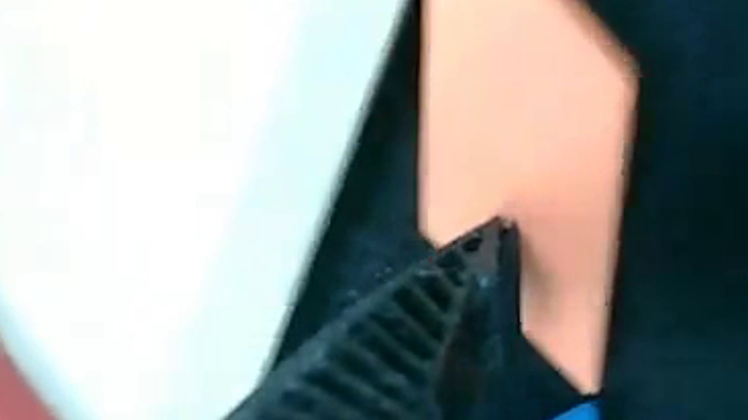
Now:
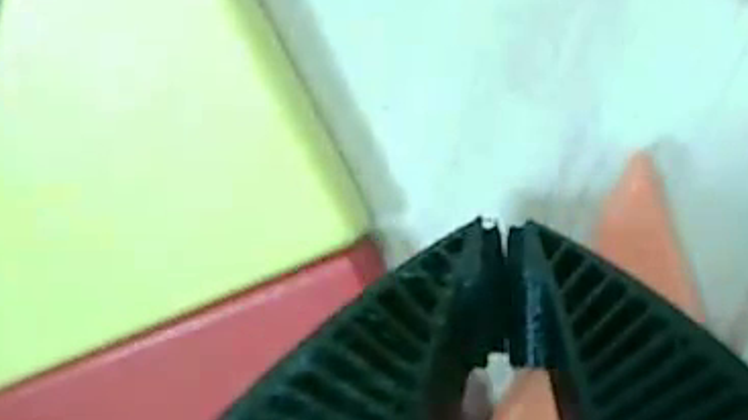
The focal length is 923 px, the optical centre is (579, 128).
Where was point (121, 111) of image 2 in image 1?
out of view
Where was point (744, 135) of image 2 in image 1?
[240, 129]
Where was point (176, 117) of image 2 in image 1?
out of view
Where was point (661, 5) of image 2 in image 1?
out of view
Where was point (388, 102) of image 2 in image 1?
out of view
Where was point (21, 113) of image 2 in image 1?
out of view
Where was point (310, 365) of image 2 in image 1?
on the gripper
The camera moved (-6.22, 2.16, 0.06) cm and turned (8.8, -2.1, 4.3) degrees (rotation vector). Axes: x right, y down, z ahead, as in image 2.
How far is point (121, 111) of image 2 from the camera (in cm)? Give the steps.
Same point in image 1: out of view, so can't triangulate
Depth by eye: about 11.7 cm
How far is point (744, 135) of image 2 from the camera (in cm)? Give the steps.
Same point in image 1: (240, 129)
Lens distortion: small
Corrected for the turn = (240, 129) rotated by (-8.8, 2.1, -4.3) degrees = (280, 295)
Parallax in x = 280 - 744 = -464 px
Pixels from centre = 280 - 579 = -299 px
Depth = (focal length * move right - pixels from centre * move ahead) / parallax = (923 * (-6.22) - (-299) * 0.06) / (-464) = (-5741.06 - (-17.94)) / (-464) = -5723.12 / (-464) = 12.3 cm
